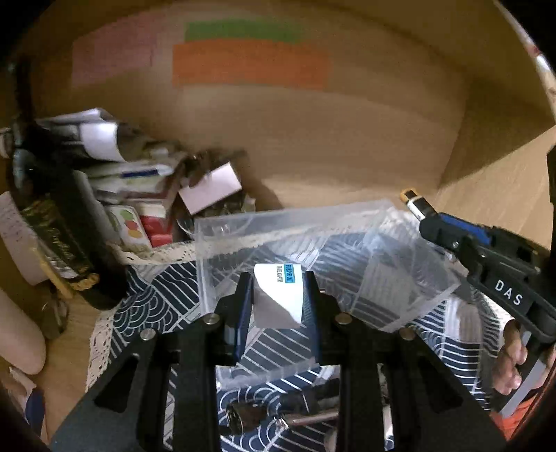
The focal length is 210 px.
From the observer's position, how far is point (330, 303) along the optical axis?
0.291 ft

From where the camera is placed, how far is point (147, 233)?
0.720ft

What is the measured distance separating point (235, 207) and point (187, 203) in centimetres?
6.2

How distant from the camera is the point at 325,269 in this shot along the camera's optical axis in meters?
0.269

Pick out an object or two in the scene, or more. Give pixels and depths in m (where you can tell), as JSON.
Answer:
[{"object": "clear plastic bin", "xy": [400, 250]}, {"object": "blue label", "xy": [289, 273], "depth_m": 0.118}, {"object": "dark bottle", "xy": [70, 236]}]

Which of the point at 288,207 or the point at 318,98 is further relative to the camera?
the point at 288,207

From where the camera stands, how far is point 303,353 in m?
0.183

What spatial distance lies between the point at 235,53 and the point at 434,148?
387mm

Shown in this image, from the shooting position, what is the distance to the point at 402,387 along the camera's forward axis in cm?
4.2

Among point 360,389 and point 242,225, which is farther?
point 242,225

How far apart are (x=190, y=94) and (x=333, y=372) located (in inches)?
14.04

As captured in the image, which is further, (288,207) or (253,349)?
(288,207)

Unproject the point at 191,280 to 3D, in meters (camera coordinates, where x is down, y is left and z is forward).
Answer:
(0.064, 0.100, 0.227)

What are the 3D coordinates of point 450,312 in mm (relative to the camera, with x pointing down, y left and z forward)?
(128, -253, 215)

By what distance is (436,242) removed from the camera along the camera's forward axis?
13.1 centimetres

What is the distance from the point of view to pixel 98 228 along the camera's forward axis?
17.3cm

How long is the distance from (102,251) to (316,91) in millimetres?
332

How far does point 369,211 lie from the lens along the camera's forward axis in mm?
290
